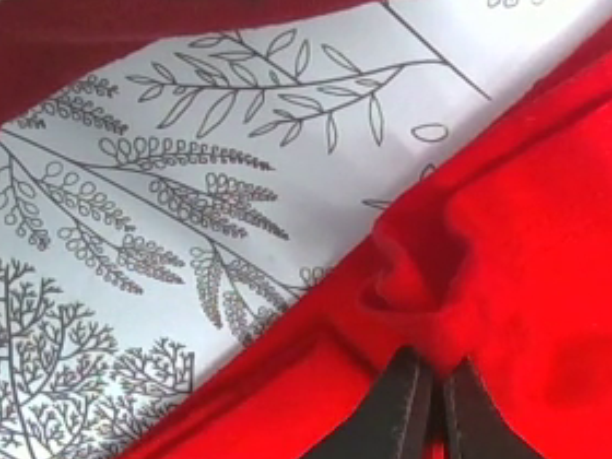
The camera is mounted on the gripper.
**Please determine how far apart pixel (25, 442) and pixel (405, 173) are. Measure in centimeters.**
9.6 centimeters

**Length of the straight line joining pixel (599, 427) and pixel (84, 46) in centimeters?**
12.7 centimeters

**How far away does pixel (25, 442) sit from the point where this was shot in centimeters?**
18.3 centimeters

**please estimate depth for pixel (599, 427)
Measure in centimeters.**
17.8 centimeters

